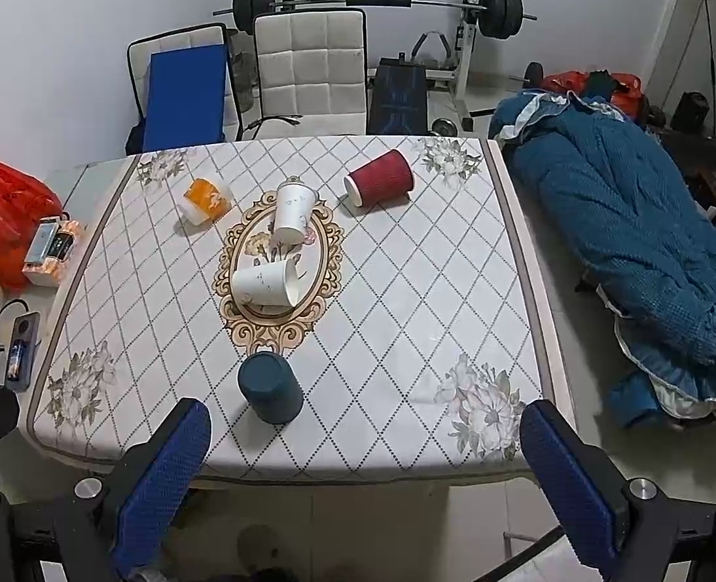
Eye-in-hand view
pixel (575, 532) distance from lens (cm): 8
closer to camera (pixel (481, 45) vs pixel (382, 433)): pixel (382, 433)
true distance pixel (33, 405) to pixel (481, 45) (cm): 278
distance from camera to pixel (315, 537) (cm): 102
